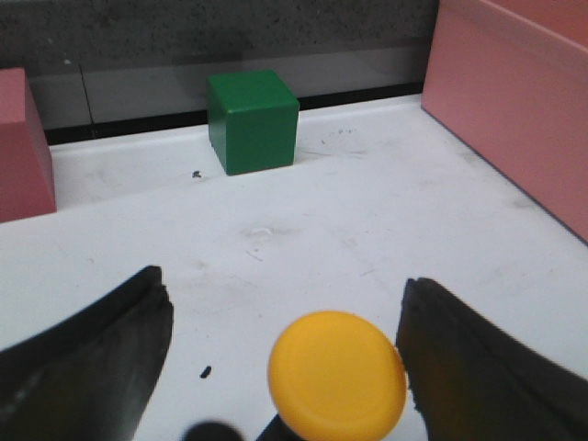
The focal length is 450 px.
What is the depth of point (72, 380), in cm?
7.4
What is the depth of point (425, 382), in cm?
10.4
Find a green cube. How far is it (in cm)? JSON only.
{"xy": [253, 120], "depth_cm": 28.0}
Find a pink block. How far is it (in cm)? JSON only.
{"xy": [23, 148], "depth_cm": 22.8}
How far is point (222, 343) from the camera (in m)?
0.207
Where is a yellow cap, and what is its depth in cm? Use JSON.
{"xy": [337, 387], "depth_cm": 11.8}
